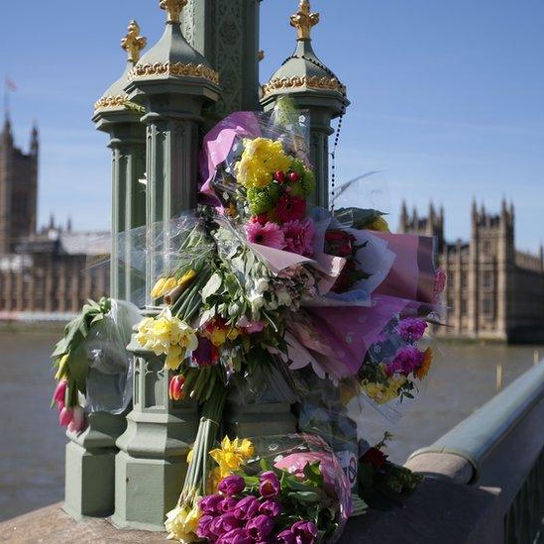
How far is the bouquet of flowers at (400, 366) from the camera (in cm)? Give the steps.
Endpoints: (425, 318), (372, 403)
Physical size ≈ 35.5 cm
Size in pixels = √((425 - 372)² + (403 - 318)²) = 100 px
Focal length ≈ 830 px
Depth = focal length × physical size / size in pixels = 830 × 35.5 / 100 = 294.6 cm
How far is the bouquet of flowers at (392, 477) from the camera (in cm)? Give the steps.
Endpoints: (366, 446), (405, 499)
Physical size ≈ 23.6 cm
Size in pixels = √((405 - 366)² + (499 - 446)²) = 66 px
Depth = focal length × physical size / size in pixels = 830 × 23.6 / 66 = 296.8 cm
